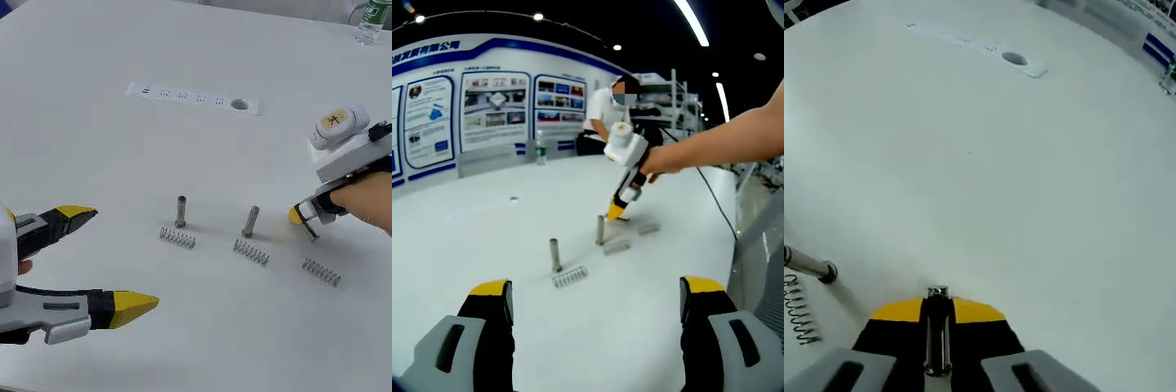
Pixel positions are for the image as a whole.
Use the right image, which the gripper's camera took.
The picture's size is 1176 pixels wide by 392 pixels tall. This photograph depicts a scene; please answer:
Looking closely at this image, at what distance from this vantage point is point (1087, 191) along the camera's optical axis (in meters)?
0.20

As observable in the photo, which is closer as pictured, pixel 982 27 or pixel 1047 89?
pixel 1047 89

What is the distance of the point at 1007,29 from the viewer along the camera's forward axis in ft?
1.19

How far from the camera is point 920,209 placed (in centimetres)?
15.8

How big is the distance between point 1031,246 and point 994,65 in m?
0.24

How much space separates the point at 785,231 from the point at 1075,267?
0.23 metres

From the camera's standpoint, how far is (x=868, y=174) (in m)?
0.16

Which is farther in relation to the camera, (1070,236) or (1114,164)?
(1114,164)

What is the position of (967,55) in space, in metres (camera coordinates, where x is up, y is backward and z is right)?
(0.200, -0.274, -0.010)

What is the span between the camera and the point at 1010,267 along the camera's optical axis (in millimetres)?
151

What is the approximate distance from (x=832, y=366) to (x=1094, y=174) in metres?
0.24

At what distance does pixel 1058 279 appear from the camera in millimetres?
153

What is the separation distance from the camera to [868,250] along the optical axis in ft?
0.45

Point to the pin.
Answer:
(936,338)

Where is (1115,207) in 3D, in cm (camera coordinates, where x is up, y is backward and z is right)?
(-1.2, -19.5, 13.8)

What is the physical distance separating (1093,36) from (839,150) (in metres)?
0.79

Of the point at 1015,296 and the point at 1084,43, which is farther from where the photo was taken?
the point at 1084,43

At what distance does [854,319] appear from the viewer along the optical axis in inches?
4.44
